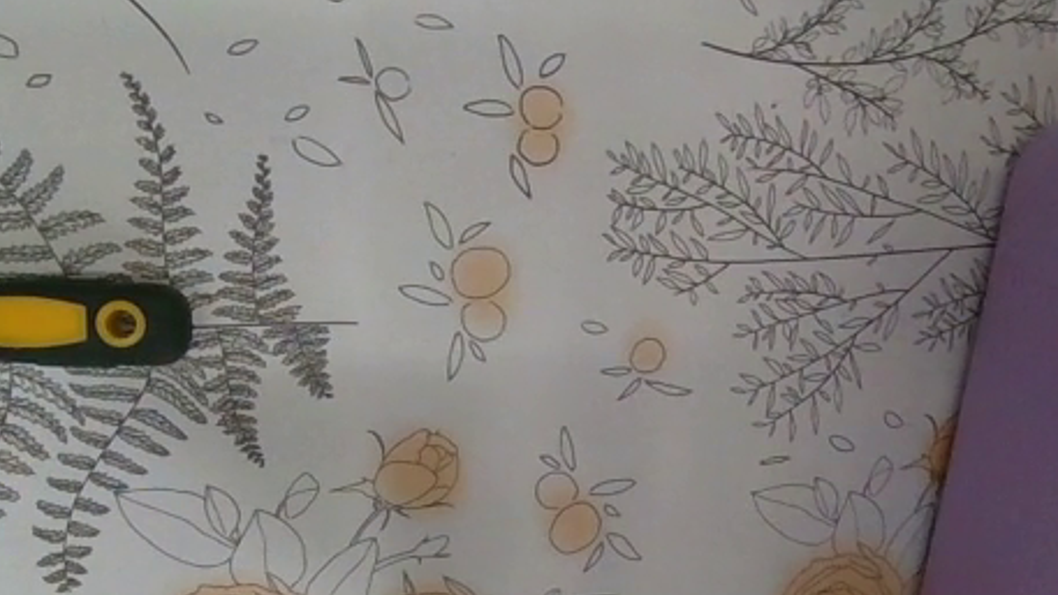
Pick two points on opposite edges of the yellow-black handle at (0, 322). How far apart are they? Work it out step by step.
Physical span ≈ 1.3 cm
Endpoints: (0, 357), (1, 283)
Span in the image = √((1 - 0)² + (357 - 283)²) = 74 px
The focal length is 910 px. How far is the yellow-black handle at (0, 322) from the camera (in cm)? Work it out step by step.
Depth = focal length · physical span / span in the image = 910 · 1.3 / 74 = 16.0 cm
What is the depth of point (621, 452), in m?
0.206
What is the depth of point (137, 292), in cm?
16.1
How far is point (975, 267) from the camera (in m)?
0.225
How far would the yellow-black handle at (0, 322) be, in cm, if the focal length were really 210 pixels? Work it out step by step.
Depth = focal length · physical span / span in the image = 210 · 1.3 / 74 = 3.7 cm
